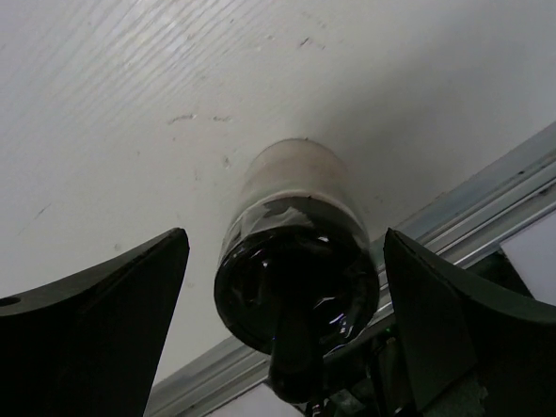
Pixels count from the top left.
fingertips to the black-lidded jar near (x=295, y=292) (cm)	2.6
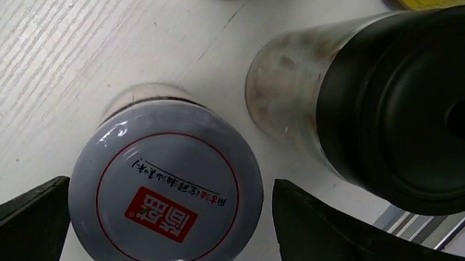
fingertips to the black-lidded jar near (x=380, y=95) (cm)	8.4
